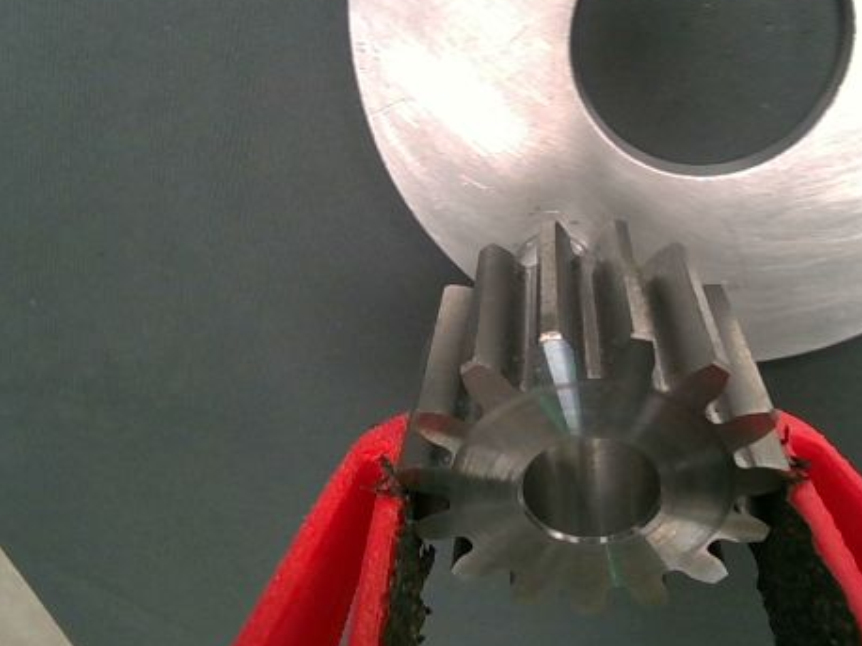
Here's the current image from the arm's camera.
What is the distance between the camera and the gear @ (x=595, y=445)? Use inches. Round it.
Around 3 in.
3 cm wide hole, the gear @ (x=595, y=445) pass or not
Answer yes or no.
No.
